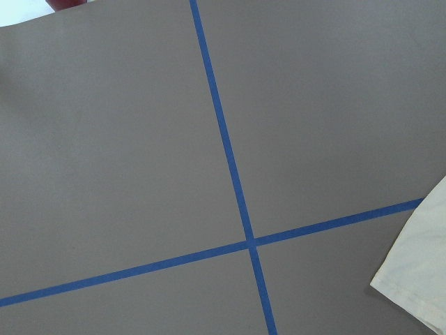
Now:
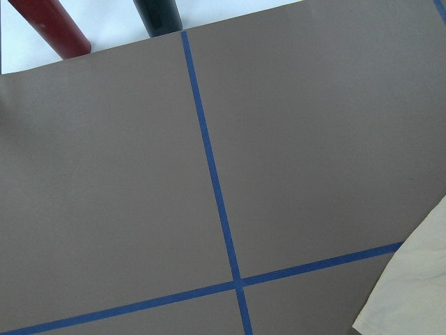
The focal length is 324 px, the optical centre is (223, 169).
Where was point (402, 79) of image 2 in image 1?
[426, 26]
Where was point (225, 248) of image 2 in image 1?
[237, 207]
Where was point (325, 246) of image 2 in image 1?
[342, 204]
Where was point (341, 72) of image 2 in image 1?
[360, 18]
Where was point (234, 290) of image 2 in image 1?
[247, 250]
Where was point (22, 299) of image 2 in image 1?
[29, 262]
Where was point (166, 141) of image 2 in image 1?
[172, 97]
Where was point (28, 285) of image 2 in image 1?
[34, 248]
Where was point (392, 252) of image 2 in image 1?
[413, 209]
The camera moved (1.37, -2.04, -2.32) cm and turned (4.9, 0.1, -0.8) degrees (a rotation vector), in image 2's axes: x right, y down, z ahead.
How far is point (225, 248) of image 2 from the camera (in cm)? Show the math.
Match in image 1: (237, 207)
Lens distortion: small
With the camera's turn undone = (237, 207) rotated by (-4.9, -0.1, 0.8) degrees = (236, 236)
Shift in y = 236 - 248 = -12 px
Pixels from centre = 236 - 169 = 67 px
Depth = (focal length * move down - pixels from centre * move ahead) / shift = (324 * (-2.04) - 67 * (-2.32)) / (-12) = (-660.96 - (-155.44)) / (-12) = -505.52 / (-12) = 42.1 cm
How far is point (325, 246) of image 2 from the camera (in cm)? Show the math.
Match in image 1: (342, 204)
Lens distortion: small
With the camera's turn undone = (342, 204) rotated by (-4.9, -0.1, 0.8) degrees = (342, 234)
Shift in x = 342 - 325 = 17 px
Pixels from centre = 342 - 223 = 119 px
Depth = (focal length * move right - pixels from centre * move ahead) / shift = (324 * 1.37 - 119 * (-2.32)) / 17 = (443.88 - (-276.08)) / 17 = 719.96 / 17 = 42.4 cm
